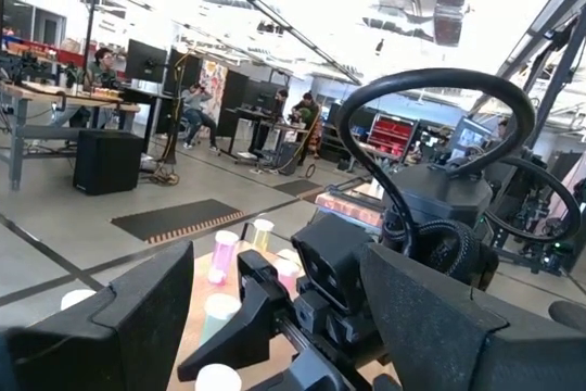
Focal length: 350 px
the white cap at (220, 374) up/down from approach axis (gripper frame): 11.5 centimeters down
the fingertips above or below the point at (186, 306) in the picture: above
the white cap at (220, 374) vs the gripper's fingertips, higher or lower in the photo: lower
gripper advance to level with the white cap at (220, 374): 6.4 centimeters
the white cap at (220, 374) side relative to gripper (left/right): left
